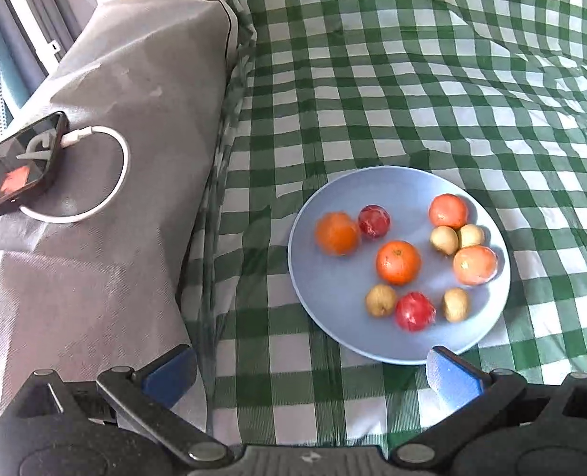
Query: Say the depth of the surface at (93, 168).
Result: 8.1 in
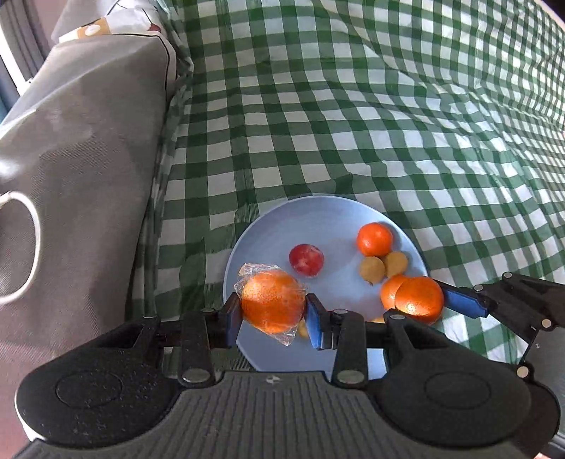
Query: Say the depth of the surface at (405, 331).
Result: 3.2 in
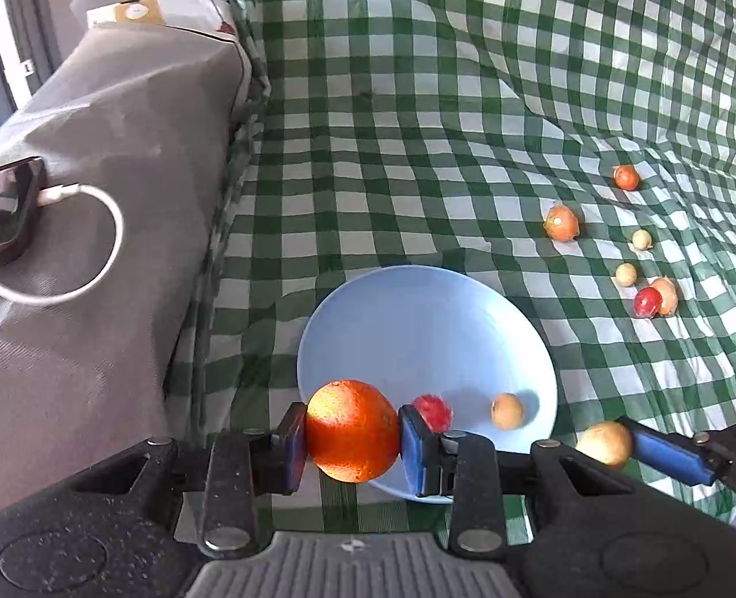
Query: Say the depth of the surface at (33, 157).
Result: 7.2 in
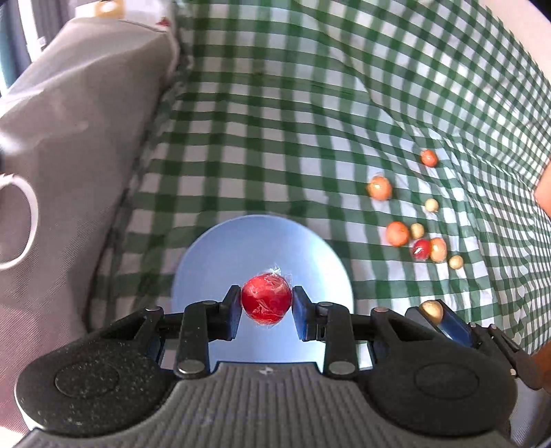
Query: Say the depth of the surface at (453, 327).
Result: 7.0 in
